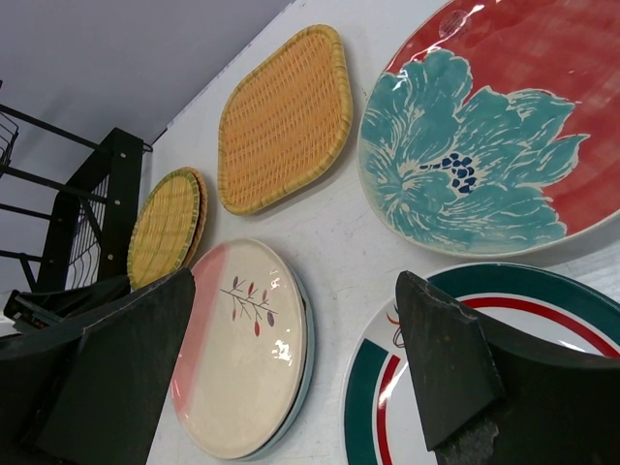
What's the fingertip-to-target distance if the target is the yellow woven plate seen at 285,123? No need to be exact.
32 cm.

